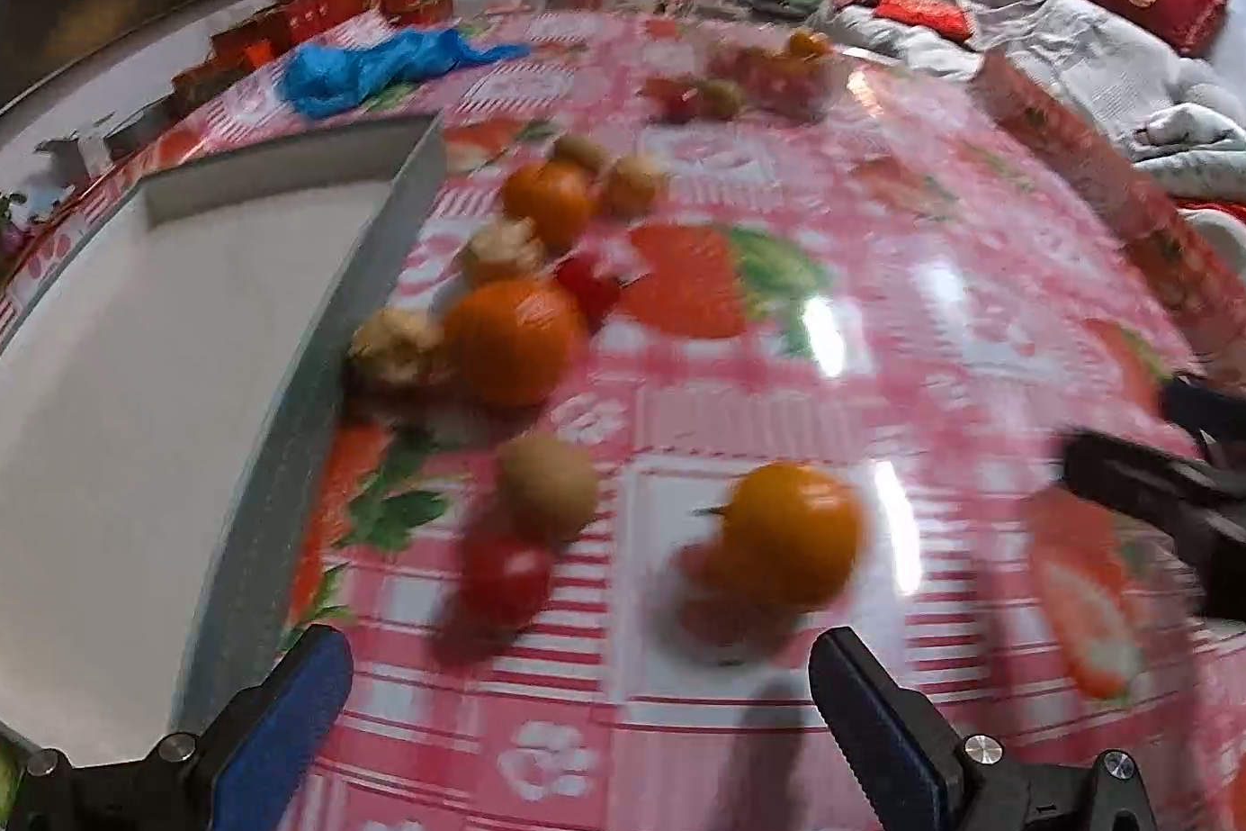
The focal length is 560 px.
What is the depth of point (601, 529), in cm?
14.1
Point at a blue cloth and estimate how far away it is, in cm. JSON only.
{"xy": [386, 63], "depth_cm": 33.5}
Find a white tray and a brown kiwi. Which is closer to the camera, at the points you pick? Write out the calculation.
White tray: pixel (125, 396), depth: about 16.9 cm
Brown kiwi: pixel (552, 486), depth: about 12.3 cm
Comparison: 12.3 < 16.9
Answer: brown kiwi
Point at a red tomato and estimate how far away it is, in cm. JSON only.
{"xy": [505, 576], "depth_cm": 11.6}
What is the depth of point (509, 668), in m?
0.121
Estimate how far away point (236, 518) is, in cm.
10.6
